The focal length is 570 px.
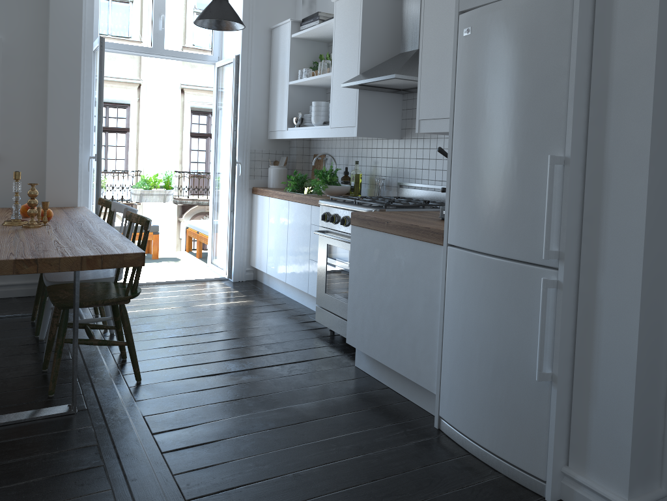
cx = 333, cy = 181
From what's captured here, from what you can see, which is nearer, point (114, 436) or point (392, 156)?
point (114, 436)

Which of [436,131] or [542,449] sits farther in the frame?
[436,131]

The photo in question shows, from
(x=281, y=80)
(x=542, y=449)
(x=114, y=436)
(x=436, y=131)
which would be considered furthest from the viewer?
(x=281, y=80)

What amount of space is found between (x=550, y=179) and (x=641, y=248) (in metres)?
0.35

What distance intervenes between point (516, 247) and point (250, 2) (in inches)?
153

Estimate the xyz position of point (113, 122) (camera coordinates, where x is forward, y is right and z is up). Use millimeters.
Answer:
(12673, -4872, 1317)

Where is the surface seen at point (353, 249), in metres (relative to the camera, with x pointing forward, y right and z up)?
(3.17, 0.11, -0.37)

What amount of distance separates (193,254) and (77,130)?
2.60 m

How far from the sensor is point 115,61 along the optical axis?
1251 cm

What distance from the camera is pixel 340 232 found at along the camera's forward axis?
3650 mm

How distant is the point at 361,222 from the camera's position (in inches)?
122

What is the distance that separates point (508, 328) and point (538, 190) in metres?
0.53

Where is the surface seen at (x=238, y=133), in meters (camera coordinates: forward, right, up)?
(5.24, -0.87, 0.44)

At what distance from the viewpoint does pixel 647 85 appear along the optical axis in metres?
1.79

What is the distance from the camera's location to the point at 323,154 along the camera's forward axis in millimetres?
5212

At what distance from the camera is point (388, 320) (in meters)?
2.87

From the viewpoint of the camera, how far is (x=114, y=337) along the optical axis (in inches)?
141

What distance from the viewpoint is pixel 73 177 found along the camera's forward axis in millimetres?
4417

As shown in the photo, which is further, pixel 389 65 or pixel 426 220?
pixel 389 65

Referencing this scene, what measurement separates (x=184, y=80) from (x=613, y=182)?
12411 millimetres

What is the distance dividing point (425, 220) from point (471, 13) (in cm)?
102

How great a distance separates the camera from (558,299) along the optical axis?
198cm

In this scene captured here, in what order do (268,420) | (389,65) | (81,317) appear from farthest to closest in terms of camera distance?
(389,65) > (81,317) > (268,420)
